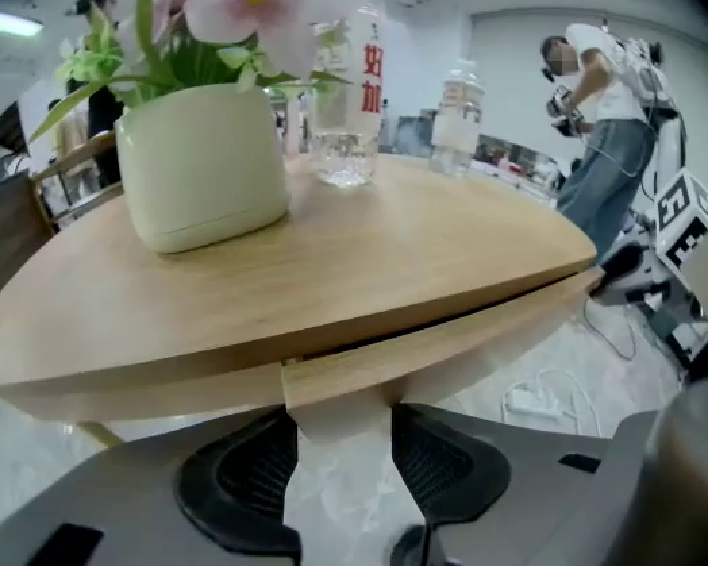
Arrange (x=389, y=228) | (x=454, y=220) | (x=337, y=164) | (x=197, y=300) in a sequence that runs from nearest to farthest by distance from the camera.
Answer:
(x=197, y=300) → (x=389, y=228) → (x=454, y=220) → (x=337, y=164)

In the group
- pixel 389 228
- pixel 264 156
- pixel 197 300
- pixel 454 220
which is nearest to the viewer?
pixel 197 300

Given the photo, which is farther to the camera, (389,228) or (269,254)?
(389,228)

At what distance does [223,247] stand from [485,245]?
15.0 cm

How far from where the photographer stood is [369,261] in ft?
0.297

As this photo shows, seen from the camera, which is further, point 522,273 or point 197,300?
point 522,273

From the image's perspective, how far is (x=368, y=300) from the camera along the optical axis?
71 millimetres

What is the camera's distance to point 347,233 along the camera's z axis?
11.0cm

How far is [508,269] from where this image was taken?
9.8 cm

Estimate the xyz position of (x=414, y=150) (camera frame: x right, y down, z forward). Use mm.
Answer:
(817, -1792, 2522)

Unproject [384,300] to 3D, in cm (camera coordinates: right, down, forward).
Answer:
(1.1, 0.6, 7.2)

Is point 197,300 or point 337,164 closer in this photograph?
point 197,300

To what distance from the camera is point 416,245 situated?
106 millimetres

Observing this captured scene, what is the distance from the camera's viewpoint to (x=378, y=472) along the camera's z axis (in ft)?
1.064

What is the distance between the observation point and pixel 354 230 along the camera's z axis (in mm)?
114

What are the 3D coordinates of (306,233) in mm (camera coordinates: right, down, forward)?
(-26, -27, 108)

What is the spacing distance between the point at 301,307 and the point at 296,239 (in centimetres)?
4.8

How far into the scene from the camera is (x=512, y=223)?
0.164m

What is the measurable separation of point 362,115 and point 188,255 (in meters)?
0.168

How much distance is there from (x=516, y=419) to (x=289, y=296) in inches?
26.62

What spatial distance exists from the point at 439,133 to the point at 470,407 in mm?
614

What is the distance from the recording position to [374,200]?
0.523 feet

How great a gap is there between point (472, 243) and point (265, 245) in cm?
11.7
